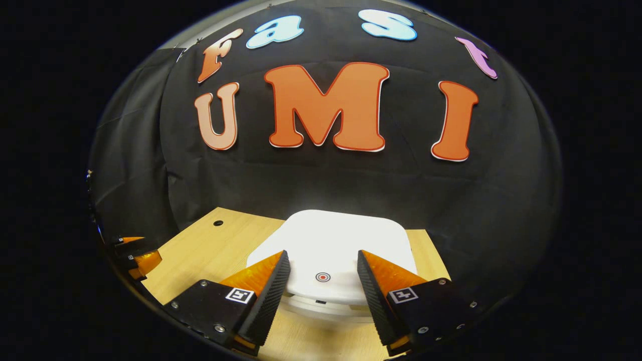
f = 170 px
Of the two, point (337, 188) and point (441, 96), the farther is point (337, 188).
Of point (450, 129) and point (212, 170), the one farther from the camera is point (212, 170).
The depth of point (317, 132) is 44 centimetres.
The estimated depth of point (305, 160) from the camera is 50 centimetres.
